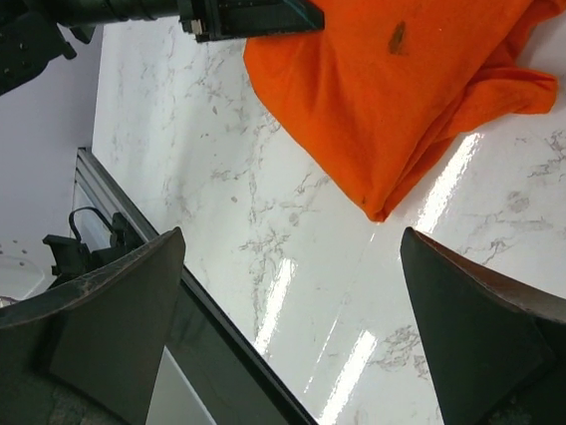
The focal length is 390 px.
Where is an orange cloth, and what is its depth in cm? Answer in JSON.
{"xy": [410, 66], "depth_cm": 24.3}
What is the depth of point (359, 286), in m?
0.327
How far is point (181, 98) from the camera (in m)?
0.493
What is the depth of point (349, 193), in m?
0.290
